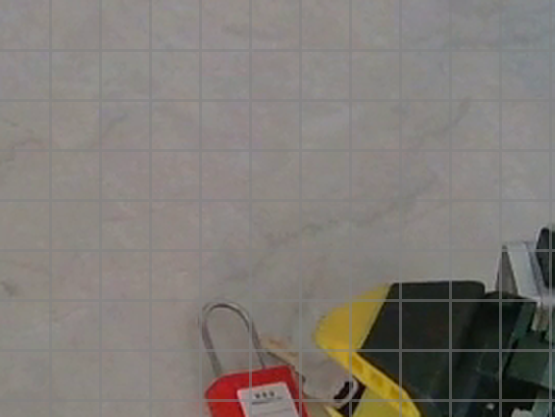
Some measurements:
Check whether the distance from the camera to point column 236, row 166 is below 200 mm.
No
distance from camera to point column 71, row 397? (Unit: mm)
Looks like 343 mm.
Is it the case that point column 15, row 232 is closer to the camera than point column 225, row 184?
Yes
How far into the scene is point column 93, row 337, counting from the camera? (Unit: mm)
About 366 mm from the camera.
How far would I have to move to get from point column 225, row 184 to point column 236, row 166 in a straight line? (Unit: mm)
Somewhere around 17 mm.
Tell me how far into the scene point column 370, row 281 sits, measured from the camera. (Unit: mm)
Close to 471 mm.
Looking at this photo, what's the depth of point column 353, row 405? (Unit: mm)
The depth is 389 mm.
